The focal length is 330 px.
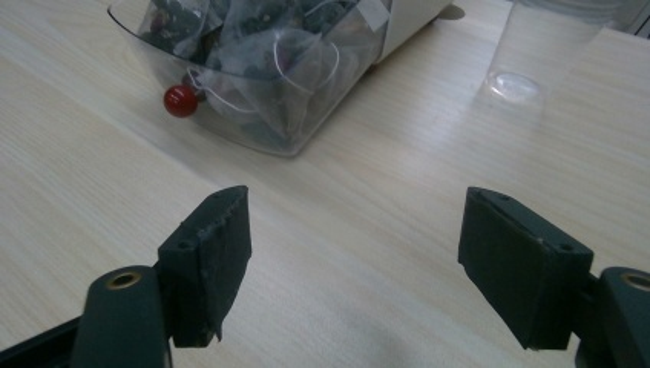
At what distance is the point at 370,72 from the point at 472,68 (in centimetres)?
9.2

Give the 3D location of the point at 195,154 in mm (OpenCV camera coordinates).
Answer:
(-77, -18, 199)

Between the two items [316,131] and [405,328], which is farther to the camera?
[316,131]

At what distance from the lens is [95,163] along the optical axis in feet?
0.621

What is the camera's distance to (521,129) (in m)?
0.234

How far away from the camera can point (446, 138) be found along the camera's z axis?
0.222 m

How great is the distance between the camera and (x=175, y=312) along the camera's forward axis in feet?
0.222

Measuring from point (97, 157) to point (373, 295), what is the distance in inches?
6.80

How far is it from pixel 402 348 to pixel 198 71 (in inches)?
6.23

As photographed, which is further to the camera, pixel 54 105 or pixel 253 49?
pixel 54 105

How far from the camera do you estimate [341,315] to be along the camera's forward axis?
14.4cm

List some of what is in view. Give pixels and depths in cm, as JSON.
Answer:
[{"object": "bin", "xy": [253, 69], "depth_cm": 16.6}, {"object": "cup", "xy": [528, 52], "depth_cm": 22.5}]

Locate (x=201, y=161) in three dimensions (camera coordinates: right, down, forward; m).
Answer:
(-0.071, -0.014, 0.195)

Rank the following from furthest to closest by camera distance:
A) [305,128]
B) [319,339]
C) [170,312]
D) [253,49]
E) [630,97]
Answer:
1. [630,97]
2. [305,128]
3. [253,49]
4. [319,339]
5. [170,312]

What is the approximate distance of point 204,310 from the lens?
6.8cm

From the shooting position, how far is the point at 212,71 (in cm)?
15.9

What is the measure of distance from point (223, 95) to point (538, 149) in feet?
0.669

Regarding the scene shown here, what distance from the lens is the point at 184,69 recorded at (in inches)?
6.64
